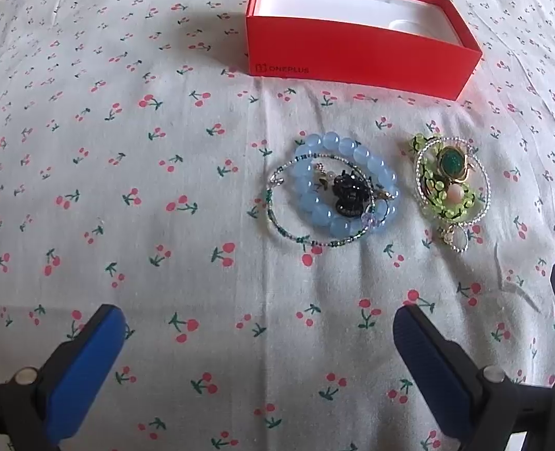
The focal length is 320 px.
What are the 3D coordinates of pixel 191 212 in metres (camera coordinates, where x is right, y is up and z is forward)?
(-0.048, 0.007, 0.173)

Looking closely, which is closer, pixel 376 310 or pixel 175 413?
pixel 175 413

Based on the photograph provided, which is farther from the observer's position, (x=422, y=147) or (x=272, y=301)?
(x=422, y=147)

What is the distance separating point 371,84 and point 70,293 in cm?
25.2

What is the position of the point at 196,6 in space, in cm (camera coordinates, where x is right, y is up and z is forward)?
(-7.8, 22.1, 25.9)

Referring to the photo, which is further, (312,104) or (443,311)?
(312,104)

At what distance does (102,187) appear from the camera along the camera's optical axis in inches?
7.01

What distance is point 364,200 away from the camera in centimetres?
17.9

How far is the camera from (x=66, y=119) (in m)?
0.20

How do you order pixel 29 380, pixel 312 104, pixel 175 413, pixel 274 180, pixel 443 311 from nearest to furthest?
pixel 29 380 < pixel 175 413 < pixel 443 311 < pixel 274 180 < pixel 312 104

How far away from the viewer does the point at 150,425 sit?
122 mm

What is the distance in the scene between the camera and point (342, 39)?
0.19 metres

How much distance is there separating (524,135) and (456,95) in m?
0.07

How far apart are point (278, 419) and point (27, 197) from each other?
0.21 meters

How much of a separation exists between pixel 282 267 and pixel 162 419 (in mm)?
97

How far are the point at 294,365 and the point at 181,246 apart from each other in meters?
0.08

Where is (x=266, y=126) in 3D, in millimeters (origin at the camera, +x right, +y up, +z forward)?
(-6, 64, 199)

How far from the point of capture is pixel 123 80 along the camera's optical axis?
21.4 cm

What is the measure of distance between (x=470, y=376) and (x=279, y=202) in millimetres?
134

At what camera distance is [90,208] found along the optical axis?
0.17 m

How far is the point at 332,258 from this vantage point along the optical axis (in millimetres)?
165

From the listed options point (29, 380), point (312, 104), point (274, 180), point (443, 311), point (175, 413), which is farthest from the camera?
point (312, 104)

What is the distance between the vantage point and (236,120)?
19.9cm
